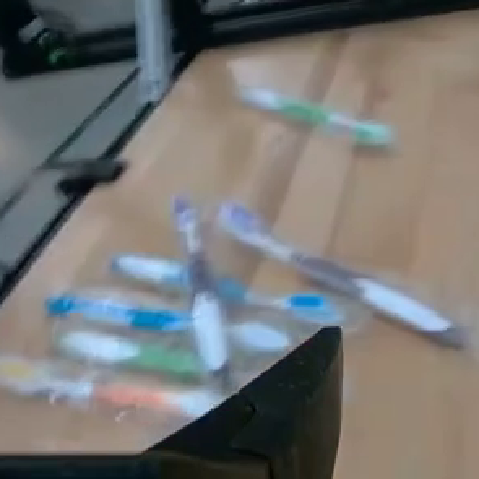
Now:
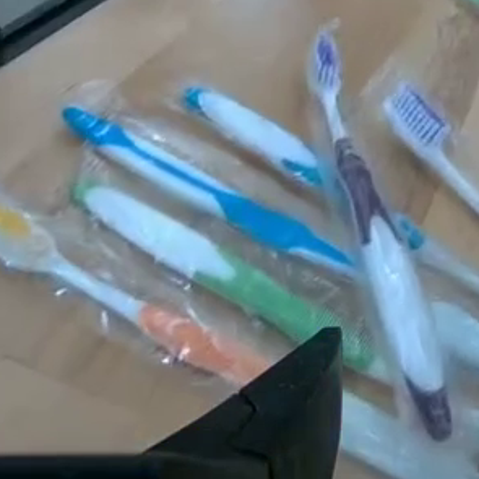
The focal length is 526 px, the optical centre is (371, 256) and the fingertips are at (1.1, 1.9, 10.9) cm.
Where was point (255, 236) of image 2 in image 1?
[146, 328]
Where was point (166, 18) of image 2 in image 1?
[97, 221]
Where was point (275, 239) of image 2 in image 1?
[156, 325]
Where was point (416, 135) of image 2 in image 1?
[243, 230]
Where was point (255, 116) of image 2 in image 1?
[148, 260]
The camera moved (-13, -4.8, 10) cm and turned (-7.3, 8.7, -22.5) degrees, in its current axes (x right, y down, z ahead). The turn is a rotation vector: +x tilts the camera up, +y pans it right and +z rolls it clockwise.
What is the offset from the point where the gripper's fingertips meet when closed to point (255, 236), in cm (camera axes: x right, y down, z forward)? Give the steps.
In image 1: (146, 328)
Lens distortion: small
Without the rotation = (146, 328) rotated by (7.3, -8.7, 22.5) degrees = (47, 150)
Parallax in x = 47 - 255 = -208 px
Pixels from centre = 47 - 371 = -324 px
Depth = (focal length * move right - pixels from centre * move ahead) / parallax = (526 * (-13) - (-324) * 10) / (-208) = (-6838 - (-3240)) / (-208) = -3598 / (-208) = 17.3 cm
Right of the camera = (x - centre x) * depth / focal length = (255 - 371) * 17.3 / 526 = -3.8 cm
Down from the camera = (y - centre y) * depth / focal length = (236 - 256) * 17.3 / 526 = -0.7 cm
Offset = (right, down, depth) - fingertips = (-3.8, -0.7, 17.3) - (1.1, 1.9, 10.9) = (-4.9, -2.6, 6.4) cm
Is that point where the fingertips would close? no
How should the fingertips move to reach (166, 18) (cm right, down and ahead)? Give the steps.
In image 1: (97, 221)
Lens distortion: small
Without the rotation = (97, 221) rotated by (7.3, -8.7, 22.5) degrees = (31, 14)
Parallax in x = 31 - 166 = -135 px
Pixels from centre = 31 - 371 = -340 px
Depth = (focal length * move right - pixels from centre * move ahead) / parallax = (526 * (-13) - (-340) * 10) / (-135) = (-6838 - (-3400)) / (-135) = -3438 / (-135) = 25.5 cm
Right of the camera: about -10.0 cm
Down from the camera: about -11.7 cm
Offset = (right, down, depth) - fingertips = (-10.0, -11.7, 25.5) - (1.1, 1.9, 10.9) = (-11.1, -13.6, 14.6) cm
Is that point where the fingertips would close? no
